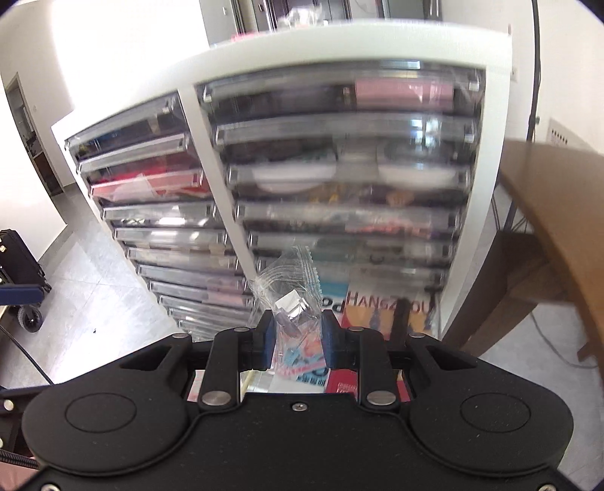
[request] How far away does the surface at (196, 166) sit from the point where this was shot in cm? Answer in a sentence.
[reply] The camera is 27.9 cm from the surface at (196, 166).
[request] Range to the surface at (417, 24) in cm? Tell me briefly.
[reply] Maybe 13.4 cm.
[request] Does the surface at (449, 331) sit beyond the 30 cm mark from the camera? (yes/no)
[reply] yes
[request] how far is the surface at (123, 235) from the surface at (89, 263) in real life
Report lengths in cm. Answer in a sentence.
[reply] I'd say 159.4 cm.
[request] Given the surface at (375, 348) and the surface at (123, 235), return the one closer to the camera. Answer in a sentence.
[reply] It looks like the surface at (375, 348) is nearer.
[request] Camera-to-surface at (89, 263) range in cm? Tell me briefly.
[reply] Close to 151.5 cm.
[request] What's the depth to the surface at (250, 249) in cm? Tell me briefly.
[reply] About 34.2 cm from the camera.
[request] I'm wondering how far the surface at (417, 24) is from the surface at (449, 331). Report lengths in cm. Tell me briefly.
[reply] Approximately 52.0 cm.
